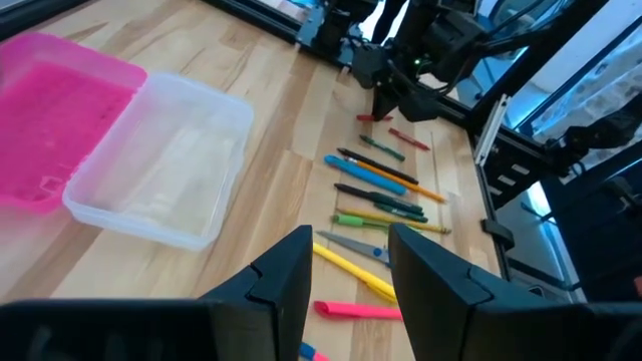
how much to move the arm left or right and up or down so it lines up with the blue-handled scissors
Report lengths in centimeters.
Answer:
5.7 right; 16.5 down
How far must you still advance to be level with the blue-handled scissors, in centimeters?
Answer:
25.5
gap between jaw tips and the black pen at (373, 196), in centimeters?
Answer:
36.5
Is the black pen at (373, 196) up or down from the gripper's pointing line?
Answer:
down
